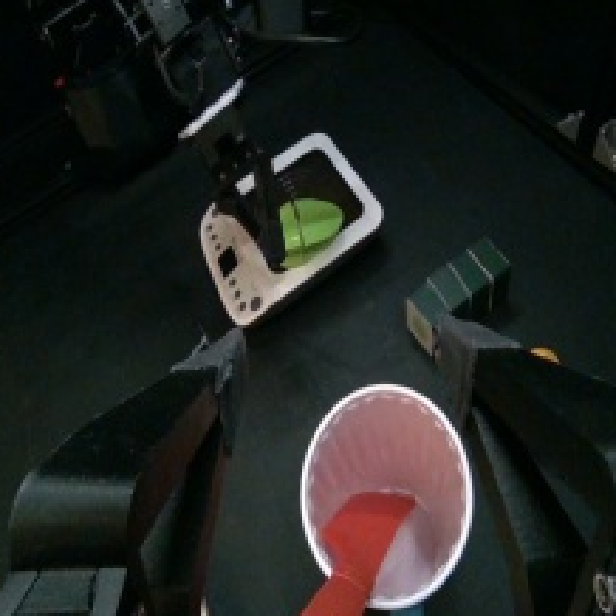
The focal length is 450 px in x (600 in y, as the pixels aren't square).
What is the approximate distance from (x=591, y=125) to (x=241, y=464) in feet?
1.550

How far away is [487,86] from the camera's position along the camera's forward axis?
1.930ft

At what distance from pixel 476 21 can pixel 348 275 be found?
13.55 inches

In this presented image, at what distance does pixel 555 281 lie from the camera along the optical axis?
1.440ft

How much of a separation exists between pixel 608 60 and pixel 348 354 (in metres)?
0.359

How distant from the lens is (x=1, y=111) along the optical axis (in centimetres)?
74.7

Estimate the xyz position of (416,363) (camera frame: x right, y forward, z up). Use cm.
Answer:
(10.4, 42.4, -3.9)

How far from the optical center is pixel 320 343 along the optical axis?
17.93 inches

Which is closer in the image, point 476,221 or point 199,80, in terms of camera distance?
point 199,80

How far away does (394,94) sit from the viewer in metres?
0.635

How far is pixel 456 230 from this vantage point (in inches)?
19.43

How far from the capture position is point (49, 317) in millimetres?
561

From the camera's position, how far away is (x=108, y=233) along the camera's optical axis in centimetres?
62.0

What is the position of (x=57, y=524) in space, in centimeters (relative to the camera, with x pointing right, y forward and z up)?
(-4.0, 7.3, -2.6)

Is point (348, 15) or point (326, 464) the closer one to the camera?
point (326, 464)

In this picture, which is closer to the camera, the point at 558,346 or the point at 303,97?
the point at 558,346

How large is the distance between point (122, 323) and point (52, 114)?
0.438 m

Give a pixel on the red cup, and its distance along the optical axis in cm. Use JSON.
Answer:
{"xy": [388, 490], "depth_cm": 34.6}
